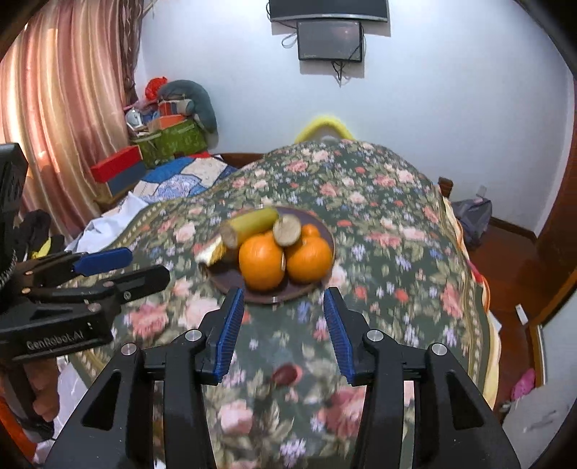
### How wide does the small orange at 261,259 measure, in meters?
I'd say 0.05 m.

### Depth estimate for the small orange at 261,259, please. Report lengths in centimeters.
Roughly 25 cm from the viewpoint.

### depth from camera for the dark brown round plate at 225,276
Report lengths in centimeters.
The dark brown round plate at 225,276 sits about 31 cm away.

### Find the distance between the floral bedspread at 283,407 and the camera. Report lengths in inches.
It's 7 in away.

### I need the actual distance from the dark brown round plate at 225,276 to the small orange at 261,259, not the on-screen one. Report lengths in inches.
roughly 3 in

